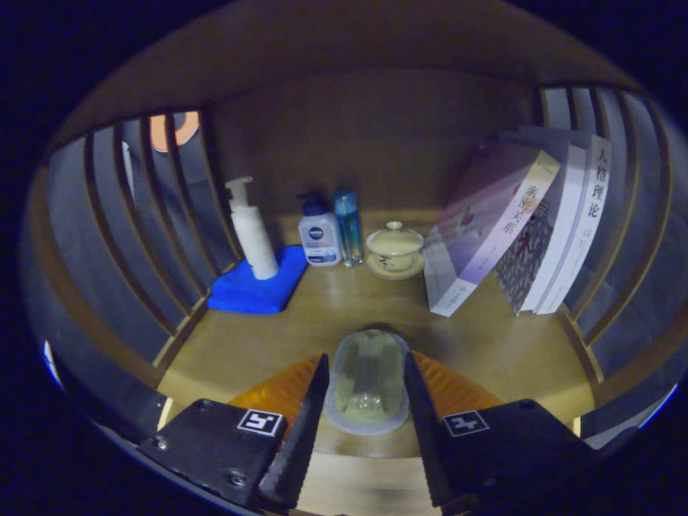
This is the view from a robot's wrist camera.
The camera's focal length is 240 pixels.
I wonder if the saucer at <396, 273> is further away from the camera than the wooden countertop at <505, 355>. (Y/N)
Y
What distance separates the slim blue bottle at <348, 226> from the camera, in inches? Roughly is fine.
Relative to the camera, the slim blue bottle at <348, 226> sits at a depth of 13in.
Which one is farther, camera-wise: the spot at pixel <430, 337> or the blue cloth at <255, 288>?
For the spot at pixel <430, 337> versus the blue cloth at <255, 288>, the deeper object is the blue cloth at <255, 288>.
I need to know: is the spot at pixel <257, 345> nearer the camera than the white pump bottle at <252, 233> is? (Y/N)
Y
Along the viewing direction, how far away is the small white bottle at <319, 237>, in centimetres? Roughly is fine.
The small white bottle at <319, 237> sits 36cm from the camera.
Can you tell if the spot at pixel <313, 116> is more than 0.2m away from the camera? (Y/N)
Y
